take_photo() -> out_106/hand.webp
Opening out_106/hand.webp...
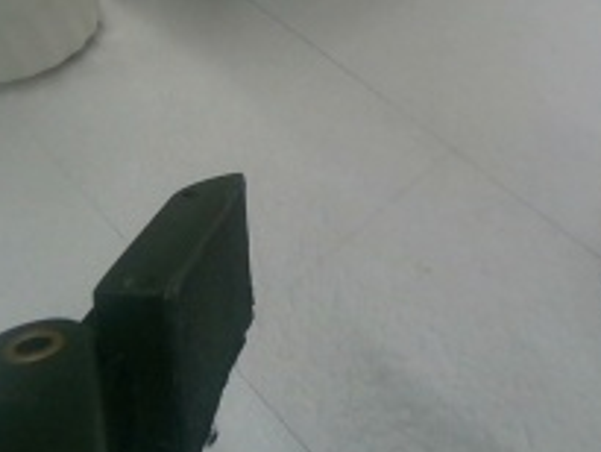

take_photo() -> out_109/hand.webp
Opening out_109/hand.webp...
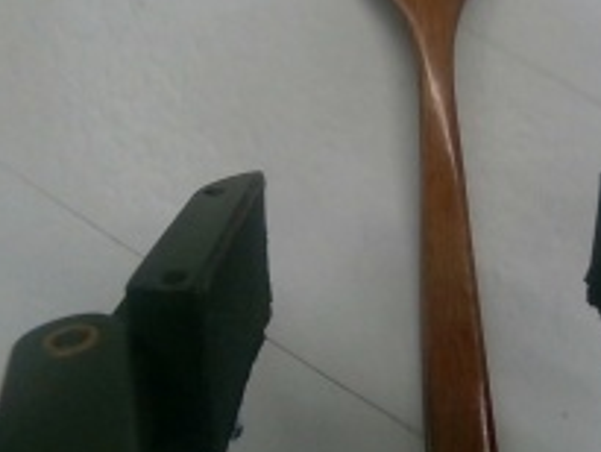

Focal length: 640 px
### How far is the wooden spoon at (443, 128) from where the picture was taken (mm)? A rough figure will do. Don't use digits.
one hundred forty-nine millimetres

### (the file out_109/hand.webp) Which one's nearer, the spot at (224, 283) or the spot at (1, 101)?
the spot at (224, 283)

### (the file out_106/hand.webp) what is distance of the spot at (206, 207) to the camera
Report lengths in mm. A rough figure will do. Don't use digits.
ninety-one millimetres

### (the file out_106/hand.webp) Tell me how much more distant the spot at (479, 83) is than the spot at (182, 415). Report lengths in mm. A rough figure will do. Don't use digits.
one hundred thirty-five millimetres

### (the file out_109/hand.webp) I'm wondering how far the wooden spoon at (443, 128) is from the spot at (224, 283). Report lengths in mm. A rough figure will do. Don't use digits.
eighty-eight millimetres

